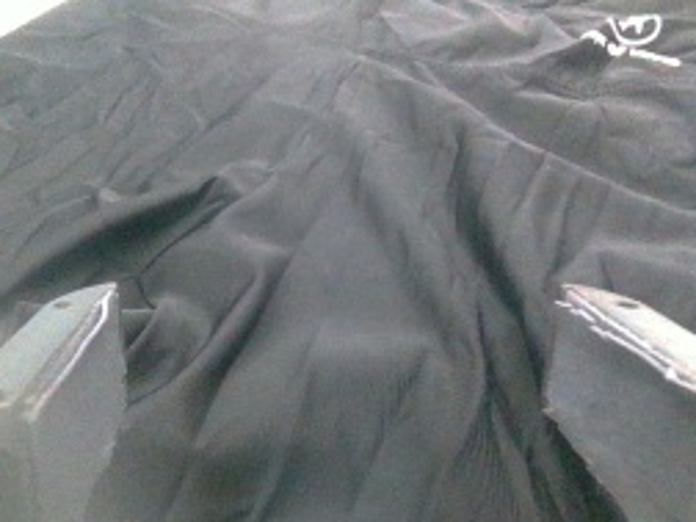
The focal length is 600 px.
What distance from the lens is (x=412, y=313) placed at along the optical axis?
189mm

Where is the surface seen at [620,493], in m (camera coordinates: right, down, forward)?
(0.038, 0.032, 0.087)

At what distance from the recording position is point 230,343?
0.18m

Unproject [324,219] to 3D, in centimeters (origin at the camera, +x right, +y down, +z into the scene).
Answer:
(-0.9, -1.5, 21.9)

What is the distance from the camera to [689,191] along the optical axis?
23.0 cm

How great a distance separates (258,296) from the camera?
7.51 inches

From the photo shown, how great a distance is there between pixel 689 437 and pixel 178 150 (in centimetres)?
21.6

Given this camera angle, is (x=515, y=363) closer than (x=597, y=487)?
No

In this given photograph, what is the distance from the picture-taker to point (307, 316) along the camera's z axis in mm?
187

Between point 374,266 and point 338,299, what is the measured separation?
0.02 m

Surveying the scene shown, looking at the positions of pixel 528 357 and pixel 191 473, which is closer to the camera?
pixel 191 473

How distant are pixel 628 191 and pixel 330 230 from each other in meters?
0.11

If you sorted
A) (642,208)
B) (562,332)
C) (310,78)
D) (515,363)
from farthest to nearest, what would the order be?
(310,78)
(642,208)
(515,363)
(562,332)

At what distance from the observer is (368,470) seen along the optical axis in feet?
0.50

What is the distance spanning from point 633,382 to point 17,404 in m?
0.08

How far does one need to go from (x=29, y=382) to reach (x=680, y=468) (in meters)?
0.08

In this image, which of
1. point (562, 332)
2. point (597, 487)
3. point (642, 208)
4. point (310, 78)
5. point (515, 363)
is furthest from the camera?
point (310, 78)

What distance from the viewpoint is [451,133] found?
255 mm

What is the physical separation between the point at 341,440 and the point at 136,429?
0.184 feet

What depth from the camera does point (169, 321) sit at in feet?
0.60

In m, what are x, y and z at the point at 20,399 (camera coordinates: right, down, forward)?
(-0.037, 0.015, 0.063)

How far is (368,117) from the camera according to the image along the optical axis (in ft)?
0.86

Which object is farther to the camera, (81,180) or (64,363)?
(81,180)
